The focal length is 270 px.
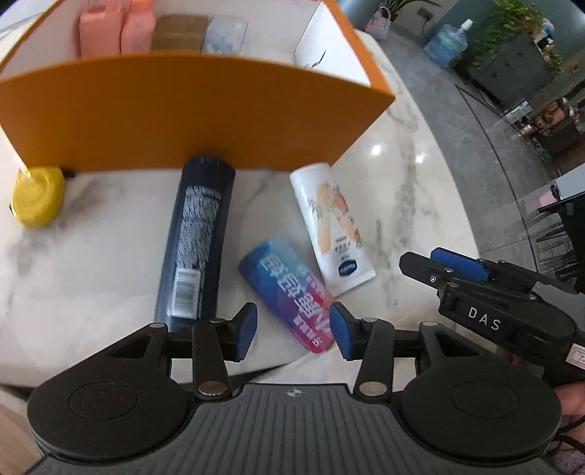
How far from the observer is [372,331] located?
0.09 m

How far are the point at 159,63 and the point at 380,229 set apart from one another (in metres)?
0.23

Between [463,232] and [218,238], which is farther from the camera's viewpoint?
[463,232]

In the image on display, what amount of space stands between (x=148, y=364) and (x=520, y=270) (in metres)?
0.24

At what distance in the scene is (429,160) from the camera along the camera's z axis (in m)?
0.34

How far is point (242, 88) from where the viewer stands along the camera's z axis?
0.435 feet

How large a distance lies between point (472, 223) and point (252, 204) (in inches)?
48.36

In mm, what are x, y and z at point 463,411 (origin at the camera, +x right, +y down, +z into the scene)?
(39, 38, 45)

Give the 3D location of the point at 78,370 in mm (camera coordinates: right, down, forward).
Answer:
(-60, 35, 52)

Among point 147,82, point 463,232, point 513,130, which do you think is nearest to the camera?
point 147,82

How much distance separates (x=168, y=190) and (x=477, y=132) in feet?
6.87

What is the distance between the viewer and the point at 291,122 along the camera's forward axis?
170mm

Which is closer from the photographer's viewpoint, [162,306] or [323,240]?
[162,306]

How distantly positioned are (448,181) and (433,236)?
11.9 cm

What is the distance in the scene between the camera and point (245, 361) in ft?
0.59

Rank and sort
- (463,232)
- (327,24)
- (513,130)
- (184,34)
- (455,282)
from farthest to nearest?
(513,130)
(463,232)
(327,24)
(184,34)
(455,282)

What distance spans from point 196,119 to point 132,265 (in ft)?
0.35

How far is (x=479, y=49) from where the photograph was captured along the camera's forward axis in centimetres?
155.8

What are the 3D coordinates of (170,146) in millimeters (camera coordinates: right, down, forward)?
(-85, -68, 168)

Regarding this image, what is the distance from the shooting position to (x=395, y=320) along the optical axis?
9.29 inches

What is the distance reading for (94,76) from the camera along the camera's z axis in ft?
0.30

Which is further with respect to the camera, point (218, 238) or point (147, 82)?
point (218, 238)

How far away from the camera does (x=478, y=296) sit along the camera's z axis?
0.13 meters
